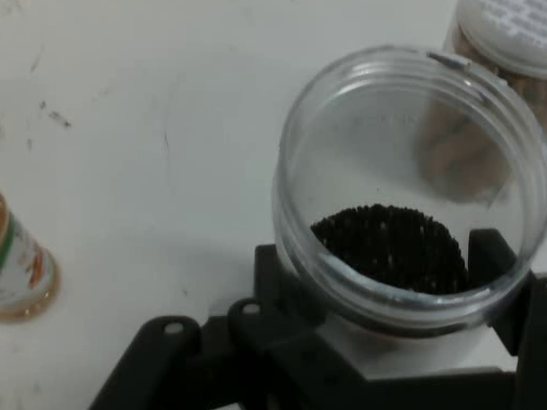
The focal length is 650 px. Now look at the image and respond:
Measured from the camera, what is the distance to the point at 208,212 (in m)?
0.333

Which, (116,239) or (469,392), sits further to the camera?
(116,239)

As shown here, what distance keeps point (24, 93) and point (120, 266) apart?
12.3 cm

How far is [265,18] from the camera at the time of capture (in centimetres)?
39.2

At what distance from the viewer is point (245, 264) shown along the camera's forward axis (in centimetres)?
32.0

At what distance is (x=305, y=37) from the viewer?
1.263ft

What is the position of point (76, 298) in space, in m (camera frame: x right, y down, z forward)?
(-0.093, 0.044, 0.313)

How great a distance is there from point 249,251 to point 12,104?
0.524 ft

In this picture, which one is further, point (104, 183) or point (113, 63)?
point (113, 63)

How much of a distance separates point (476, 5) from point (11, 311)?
0.232 metres

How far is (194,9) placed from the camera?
0.395 meters

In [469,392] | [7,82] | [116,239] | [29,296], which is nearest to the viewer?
[469,392]

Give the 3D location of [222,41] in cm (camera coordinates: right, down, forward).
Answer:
(-3.0, -9.6, 38.4)

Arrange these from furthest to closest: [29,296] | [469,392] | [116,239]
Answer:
[116,239] → [29,296] → [469,392]

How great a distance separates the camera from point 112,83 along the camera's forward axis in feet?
1.214

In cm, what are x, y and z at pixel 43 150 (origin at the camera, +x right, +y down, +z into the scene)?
(-12.2, -2.9, 35.1)

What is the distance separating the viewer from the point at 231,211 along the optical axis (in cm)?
33.3

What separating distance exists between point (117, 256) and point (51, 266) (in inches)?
1.23

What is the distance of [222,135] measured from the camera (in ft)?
1.161

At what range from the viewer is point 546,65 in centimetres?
23.6

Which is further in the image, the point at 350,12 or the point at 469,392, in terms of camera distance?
the point at 350,12

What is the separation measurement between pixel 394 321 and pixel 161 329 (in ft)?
0.175

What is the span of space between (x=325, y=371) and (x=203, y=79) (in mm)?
282
